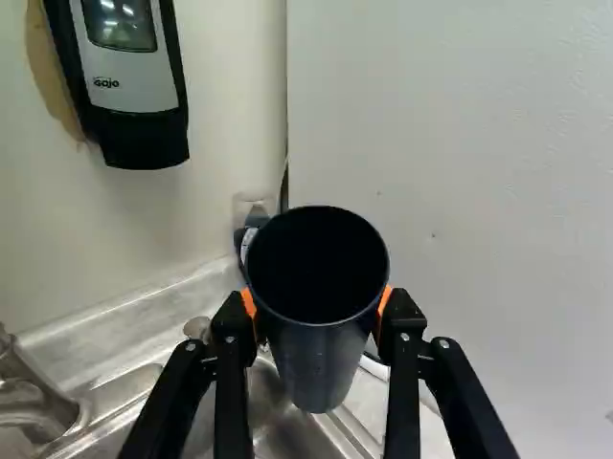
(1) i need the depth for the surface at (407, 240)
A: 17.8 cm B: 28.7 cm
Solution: B
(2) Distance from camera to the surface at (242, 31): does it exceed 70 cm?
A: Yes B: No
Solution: B
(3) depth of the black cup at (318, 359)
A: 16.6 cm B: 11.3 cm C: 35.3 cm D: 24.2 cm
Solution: B
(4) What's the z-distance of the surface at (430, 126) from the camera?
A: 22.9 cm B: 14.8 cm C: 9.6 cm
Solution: A
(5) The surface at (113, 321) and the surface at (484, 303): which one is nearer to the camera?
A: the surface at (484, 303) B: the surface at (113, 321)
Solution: A
